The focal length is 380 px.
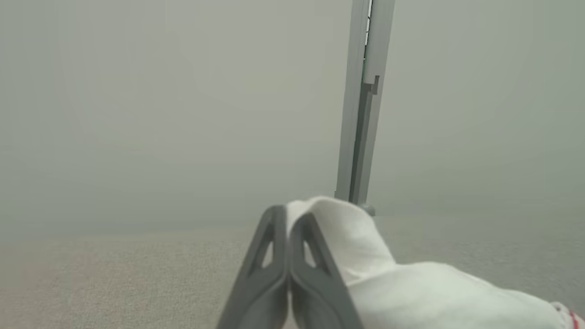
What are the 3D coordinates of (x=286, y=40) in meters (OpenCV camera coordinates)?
(-0.010, -0.208, 0.642)

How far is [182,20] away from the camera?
603mm

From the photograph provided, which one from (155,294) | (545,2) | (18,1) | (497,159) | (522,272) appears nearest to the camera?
(155,294)

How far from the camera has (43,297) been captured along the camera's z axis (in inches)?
12.70

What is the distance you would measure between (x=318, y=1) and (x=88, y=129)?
17.26 inches

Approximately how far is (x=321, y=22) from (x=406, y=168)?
0.337 m

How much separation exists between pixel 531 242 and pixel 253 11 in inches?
19.94

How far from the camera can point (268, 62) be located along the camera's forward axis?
65.1 cm

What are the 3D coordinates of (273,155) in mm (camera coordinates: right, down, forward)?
(-36, -16, 717)

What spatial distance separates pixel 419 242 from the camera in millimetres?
417

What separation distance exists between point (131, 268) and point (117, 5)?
0.418 m

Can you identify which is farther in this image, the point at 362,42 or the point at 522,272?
the point at 362,42

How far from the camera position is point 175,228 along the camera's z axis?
2.414 ft

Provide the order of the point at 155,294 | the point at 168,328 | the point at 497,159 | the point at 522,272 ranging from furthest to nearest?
the point at 497,159 > the point at 522,272 > the point at 155,294 > the point at 168,328

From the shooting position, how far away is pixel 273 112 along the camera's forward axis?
685 millimetres

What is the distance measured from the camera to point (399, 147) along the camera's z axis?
2.498ft

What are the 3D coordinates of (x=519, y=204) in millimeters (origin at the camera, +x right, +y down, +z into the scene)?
(508, 90, 854)

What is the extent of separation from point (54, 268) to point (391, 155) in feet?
1.948

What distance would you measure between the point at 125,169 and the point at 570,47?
869 millimetres

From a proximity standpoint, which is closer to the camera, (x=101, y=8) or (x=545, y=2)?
(x=101, y=8)

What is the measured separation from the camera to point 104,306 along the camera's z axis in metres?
0.313

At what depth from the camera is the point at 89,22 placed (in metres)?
0.580

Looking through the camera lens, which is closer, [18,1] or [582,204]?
[18,1]
